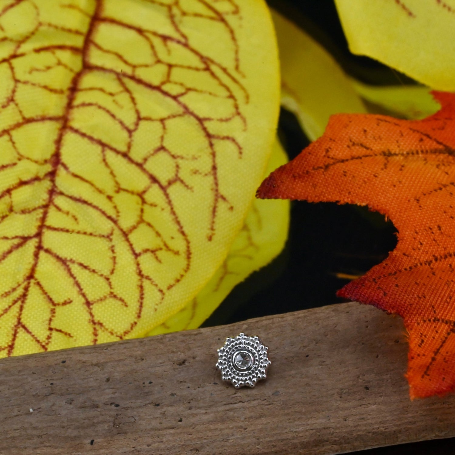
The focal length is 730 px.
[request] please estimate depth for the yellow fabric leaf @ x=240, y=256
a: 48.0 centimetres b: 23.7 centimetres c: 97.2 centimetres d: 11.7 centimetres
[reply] d: 11.7 centimetres
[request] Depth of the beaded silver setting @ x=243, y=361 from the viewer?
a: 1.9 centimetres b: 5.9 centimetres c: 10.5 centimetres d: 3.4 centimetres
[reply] c: 10.5 centimetres
